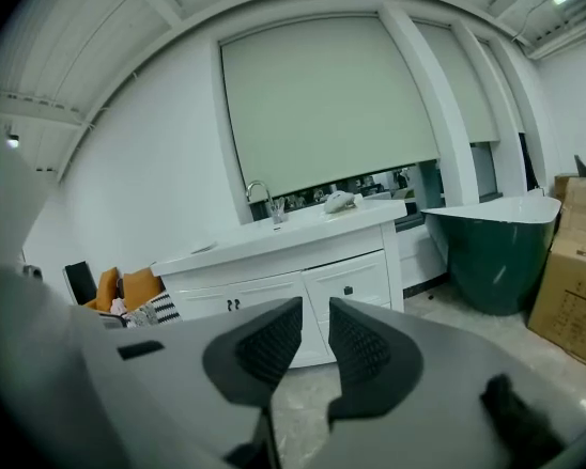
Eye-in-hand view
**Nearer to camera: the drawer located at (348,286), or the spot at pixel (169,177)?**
That would be the drawer located at (348,286).

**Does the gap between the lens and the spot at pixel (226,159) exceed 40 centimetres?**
Yep

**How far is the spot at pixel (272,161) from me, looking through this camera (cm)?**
About 112.1 centimetres.

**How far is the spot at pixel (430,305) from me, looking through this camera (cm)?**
The camera is 83.4 centimetres from the spot at pixel (430,305).

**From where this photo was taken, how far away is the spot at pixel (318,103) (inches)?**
I'd estimate 38.0 inches.

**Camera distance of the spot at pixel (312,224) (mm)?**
That's 478 millimetres.

